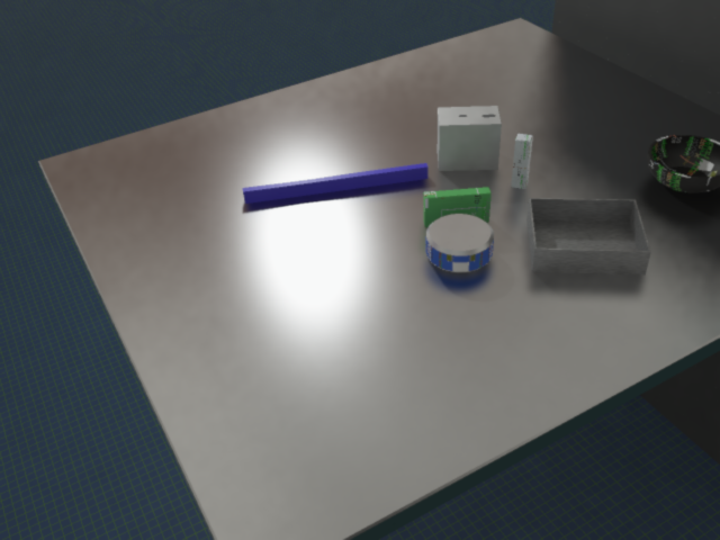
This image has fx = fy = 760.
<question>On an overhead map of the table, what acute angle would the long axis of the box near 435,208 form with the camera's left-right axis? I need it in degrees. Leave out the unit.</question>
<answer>3</answer>
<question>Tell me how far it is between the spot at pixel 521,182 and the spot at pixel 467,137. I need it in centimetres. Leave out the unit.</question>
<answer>10.1</answer>
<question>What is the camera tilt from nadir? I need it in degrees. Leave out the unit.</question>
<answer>50</answer>
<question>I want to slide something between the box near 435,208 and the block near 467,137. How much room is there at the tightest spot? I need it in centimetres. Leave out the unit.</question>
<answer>11.6</answer>
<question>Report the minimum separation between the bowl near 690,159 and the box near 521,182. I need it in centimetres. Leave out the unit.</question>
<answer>16.3</answer>
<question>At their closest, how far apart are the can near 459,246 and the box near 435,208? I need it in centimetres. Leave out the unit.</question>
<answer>1.8</answer>
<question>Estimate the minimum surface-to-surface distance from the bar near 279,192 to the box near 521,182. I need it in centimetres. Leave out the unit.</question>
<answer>12.0</answer>
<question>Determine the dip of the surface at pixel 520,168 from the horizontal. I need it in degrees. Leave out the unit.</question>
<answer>90</answer>
